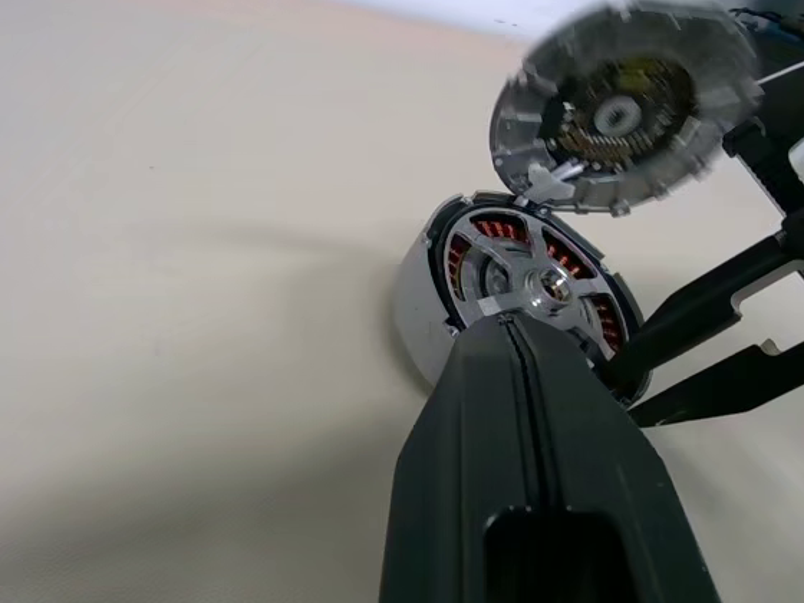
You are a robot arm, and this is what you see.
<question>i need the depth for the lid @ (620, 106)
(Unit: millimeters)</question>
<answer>160</answer>
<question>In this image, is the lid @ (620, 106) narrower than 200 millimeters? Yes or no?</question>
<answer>Yes.</answer>
